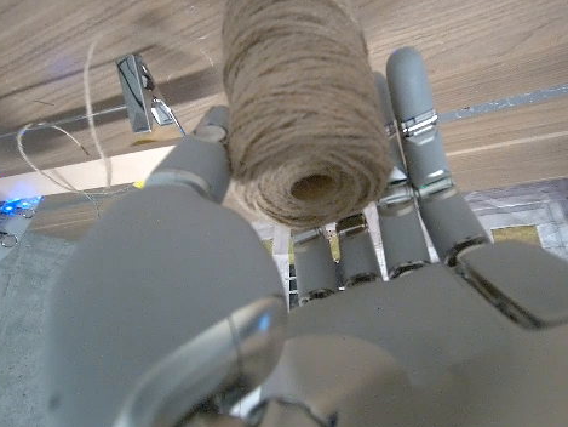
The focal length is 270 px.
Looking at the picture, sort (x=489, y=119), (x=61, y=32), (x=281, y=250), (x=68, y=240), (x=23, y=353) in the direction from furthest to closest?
1. (x=68, y=240)
2. (x=23, y=353)
3. (x=281, y=250)
4. (x=489, y=119)
5. (x=61, y=32)

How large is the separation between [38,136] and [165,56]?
0.257 meters

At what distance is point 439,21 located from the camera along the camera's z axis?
8.77 inches

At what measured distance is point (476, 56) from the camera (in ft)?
0.817

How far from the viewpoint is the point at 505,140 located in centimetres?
36.4

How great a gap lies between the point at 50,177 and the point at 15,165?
0.276 meters

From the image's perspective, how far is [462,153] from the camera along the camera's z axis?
15.74 inches

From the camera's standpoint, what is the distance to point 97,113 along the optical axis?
354 mm

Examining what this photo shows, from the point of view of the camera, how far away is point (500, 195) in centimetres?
49.8

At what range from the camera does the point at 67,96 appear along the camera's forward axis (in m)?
0.330

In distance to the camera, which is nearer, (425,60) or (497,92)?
(425,60)

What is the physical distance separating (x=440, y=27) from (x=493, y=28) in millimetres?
48

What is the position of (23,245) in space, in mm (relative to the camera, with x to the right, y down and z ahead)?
(-704, 83, 812)

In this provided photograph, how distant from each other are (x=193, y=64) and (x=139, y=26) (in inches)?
1.89

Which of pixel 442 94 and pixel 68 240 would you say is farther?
pixel 68 240

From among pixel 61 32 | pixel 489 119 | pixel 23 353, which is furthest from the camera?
pixel 23 353

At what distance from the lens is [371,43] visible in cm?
24.7

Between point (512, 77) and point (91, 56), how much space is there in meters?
0.424

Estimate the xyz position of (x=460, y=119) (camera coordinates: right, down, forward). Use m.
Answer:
(0.231, -0.112, 0.331)

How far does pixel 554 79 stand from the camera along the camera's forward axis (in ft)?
0.876

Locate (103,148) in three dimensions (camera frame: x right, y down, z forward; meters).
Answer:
(-0.259, -0.086, 0.425)

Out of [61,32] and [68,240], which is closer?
[61,32]

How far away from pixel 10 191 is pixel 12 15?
0.532 feet
